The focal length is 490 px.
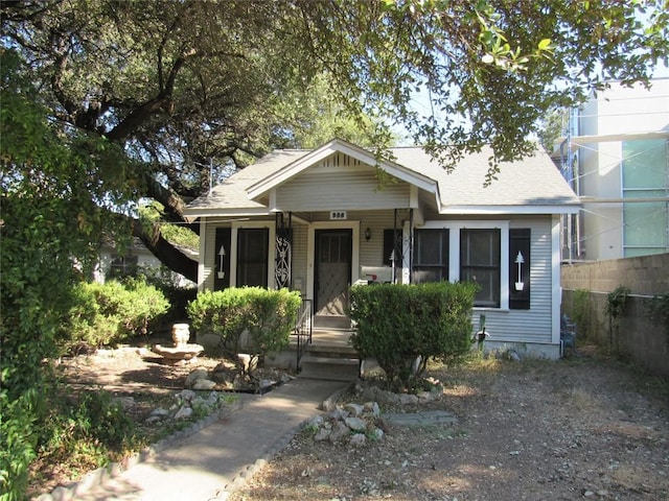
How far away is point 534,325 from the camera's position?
390 inches

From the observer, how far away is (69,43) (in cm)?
988

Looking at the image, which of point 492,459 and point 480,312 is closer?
point 492,459

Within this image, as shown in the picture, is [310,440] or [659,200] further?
[659,200]

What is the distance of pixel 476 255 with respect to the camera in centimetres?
1015

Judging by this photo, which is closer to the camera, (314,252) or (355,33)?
(355,33)

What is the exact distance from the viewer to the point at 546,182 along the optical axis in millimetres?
10648

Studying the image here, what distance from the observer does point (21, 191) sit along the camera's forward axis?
344cm

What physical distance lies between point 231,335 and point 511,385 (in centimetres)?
427

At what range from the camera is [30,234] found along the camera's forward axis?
3.37 meters

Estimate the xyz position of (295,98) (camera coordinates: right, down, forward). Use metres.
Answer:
(-1.04, -4.04, 13.14)

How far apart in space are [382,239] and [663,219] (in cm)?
1389

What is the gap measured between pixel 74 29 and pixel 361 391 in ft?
28.4

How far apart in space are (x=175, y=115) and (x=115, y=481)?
11.6m

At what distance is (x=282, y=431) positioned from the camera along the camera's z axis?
524 cm

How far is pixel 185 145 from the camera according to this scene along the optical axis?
15016mm

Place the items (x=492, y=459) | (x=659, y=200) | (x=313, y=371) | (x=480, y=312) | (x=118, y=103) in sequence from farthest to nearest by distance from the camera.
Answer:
(x=659, y=200)
(x=118, y=103)
(x=480, y=312)
(x=313, y=371)
(x=492, y=459)

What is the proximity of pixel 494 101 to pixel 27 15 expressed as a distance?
304 inches

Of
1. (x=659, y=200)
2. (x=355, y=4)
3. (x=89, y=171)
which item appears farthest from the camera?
(x=659, y=200)

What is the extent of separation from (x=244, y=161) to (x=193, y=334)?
298 inches

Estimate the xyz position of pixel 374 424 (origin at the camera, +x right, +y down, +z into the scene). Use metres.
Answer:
(0.43, 1.85, 5.25)

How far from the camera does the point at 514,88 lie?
5.94 m

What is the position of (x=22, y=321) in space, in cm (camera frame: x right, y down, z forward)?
(-206, 47, 327)
